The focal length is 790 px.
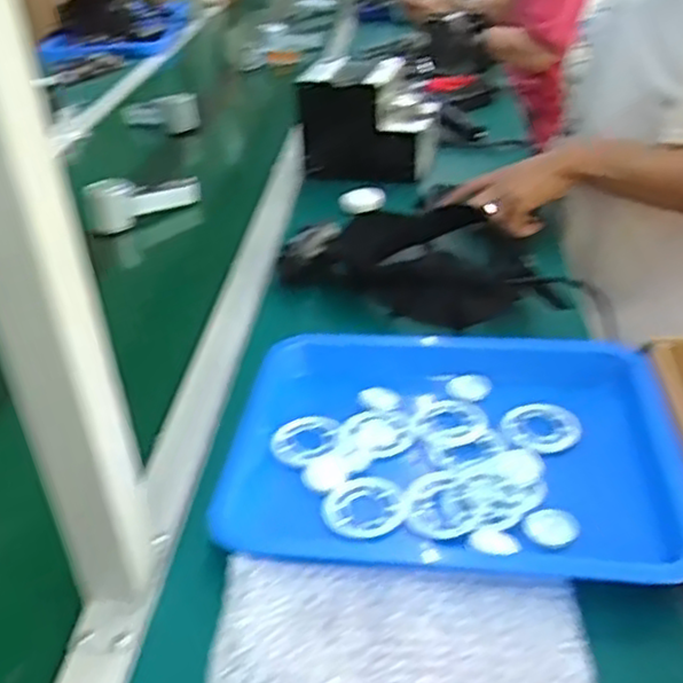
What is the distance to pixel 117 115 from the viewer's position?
4.820ft

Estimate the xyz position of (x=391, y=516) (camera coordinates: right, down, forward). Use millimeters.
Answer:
(36, 127, 582)

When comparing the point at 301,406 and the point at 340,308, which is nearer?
the point at 301,406

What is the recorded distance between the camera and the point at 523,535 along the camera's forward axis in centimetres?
55.7

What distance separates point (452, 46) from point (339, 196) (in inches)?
21.92

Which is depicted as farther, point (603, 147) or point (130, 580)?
point (603, 147)

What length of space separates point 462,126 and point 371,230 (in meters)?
0.397

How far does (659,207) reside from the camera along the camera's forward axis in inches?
35.30

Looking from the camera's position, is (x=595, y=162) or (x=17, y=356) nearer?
(x=17, y=356)

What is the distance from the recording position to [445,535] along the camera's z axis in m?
0.565

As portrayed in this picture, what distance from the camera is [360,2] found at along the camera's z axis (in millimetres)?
2029

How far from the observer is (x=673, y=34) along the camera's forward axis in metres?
0.798

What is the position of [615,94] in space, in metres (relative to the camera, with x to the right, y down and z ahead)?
(0.310, -0.280, 0.892)

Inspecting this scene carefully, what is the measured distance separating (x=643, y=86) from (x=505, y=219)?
0.200m

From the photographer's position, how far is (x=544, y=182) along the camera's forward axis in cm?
91.4

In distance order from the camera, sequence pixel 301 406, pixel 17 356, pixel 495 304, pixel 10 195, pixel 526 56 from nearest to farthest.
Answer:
1. pixel 10 195
2. pixel 17 356
3. pixel 301 406
4. pixel 495 304
5. pixel 526 56

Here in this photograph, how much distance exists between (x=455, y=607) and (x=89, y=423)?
9.88 inches

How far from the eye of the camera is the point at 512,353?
72.6 cm

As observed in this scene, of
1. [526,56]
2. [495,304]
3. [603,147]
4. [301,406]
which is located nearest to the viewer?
[301,406]

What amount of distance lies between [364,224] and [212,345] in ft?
0.779

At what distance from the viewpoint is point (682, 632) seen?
484 mm

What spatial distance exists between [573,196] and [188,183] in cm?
51.4

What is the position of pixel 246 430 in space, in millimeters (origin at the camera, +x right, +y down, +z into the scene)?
(-79, 74, 662)
